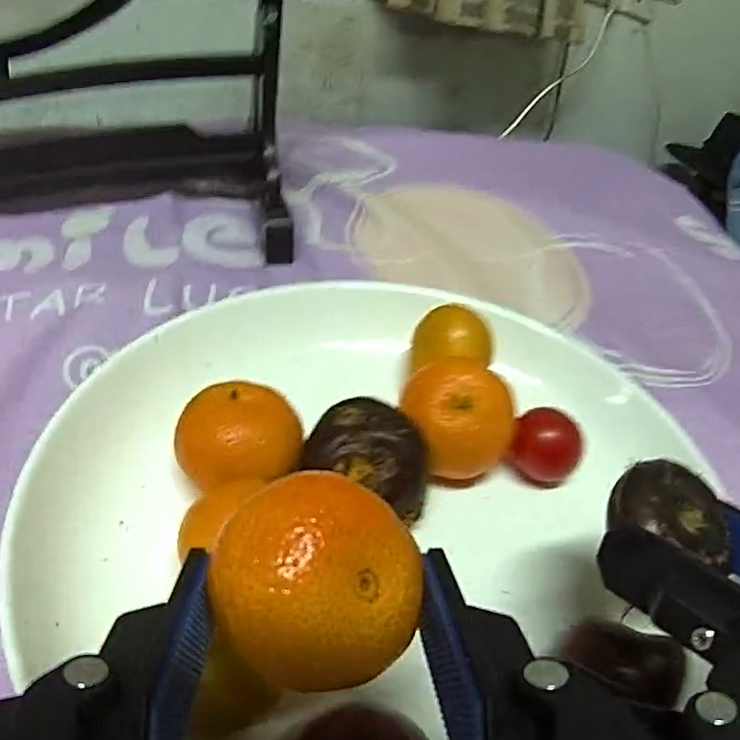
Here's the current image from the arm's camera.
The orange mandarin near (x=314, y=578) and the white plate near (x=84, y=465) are 12.2 centimeters apart.
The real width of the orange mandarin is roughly 4.1 centimeters.
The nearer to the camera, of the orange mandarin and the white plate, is the orange mandarin.
